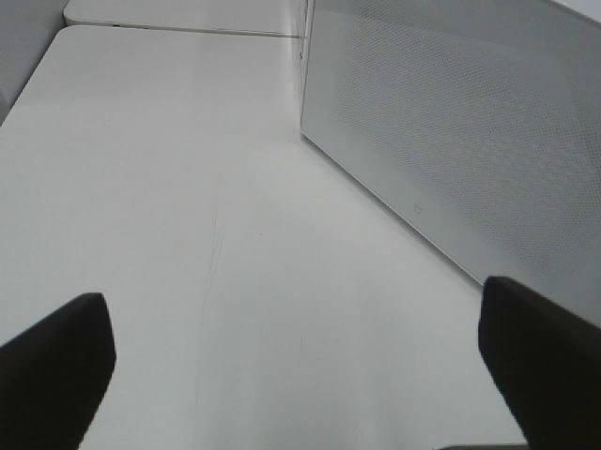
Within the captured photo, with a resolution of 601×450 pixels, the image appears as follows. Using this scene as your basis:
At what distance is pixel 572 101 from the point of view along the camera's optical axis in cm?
29.0

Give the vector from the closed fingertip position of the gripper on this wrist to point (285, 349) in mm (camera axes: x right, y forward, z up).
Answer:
(-10, 260, -87)

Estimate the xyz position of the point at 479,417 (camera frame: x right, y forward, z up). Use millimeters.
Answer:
(138, 356, -162)

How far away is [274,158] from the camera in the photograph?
1.749 ft

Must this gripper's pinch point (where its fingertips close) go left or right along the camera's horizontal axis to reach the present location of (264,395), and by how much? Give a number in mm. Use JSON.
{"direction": "left", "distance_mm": 26}

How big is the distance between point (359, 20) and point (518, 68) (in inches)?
5.83

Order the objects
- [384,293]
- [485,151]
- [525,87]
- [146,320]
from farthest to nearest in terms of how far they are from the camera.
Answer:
1. [384,293]
2. [146,320]
3. [485,151]
4. [525,87]

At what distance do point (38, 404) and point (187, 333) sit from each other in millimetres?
306

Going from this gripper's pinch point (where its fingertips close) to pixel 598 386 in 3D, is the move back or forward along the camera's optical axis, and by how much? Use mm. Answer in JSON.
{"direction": "back", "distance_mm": 41}

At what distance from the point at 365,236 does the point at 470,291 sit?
109 millimetres

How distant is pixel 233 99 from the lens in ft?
1.97

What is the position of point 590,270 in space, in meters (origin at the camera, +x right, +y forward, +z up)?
(0.206, 0.331, -0.047)

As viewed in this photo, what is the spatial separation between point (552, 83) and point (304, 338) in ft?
0.86

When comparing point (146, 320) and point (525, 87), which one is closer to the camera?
point (525, 87)

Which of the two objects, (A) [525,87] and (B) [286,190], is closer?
(A) [525,87]

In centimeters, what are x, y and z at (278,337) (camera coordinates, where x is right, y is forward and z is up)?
(-1.7, 38.7, -11.1)

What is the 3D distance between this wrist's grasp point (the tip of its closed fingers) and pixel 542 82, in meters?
0.26

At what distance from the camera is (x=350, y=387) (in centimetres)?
36.4

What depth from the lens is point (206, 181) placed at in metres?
0.50

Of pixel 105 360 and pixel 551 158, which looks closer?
pixel 105 360

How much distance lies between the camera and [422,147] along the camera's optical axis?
1.340 feet

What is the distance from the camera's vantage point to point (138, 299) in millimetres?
402

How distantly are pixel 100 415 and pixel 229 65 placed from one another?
473 mm

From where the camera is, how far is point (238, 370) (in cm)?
36.6

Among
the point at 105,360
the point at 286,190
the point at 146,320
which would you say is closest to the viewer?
the point at 105,360

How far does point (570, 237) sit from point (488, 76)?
12.8 cm

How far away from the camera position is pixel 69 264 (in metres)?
0.42
